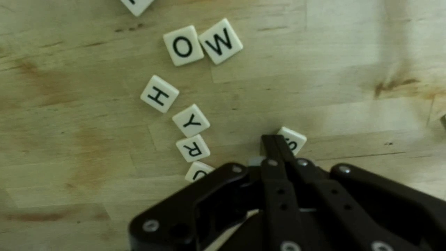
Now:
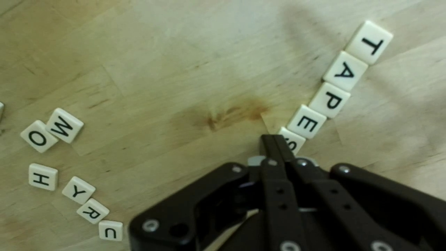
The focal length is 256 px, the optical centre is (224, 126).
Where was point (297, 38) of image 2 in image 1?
out of view
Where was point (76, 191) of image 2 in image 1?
[190, 121]
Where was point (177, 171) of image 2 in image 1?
[308, 130]
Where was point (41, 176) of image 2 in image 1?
[160, 93]
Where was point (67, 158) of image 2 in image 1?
[197, 80]
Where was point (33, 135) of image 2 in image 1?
[179, 42]
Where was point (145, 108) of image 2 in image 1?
[320, 50]
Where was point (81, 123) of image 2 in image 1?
[241, 45]
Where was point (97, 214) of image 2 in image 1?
[198, 152]
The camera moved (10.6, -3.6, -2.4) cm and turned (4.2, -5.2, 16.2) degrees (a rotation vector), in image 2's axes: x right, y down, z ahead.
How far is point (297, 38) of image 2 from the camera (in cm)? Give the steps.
In image 1: out of view, so can't triangulate
Estimated depth ≈ 14.5 cm
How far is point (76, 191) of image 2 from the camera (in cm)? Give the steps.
In image 1: (190, 121)
Lens distortion: small
With the camera's turn undone = (190, 121) rotated by (-4.2, 5.2, -16.2) degrees = (216, 146)
Disparity in x = 216 - 76 = 140 px
Pixels from centre = 216 - 224 = -8 px
Depth = (focal length · move right - pixels from centre · move ahead) / disparity = (256 · 10.6 - (-8) · (-2.4)) / 140 = (2713.6 - 19.2) / 140 = 2694.4 / 140 = 19.2 cm
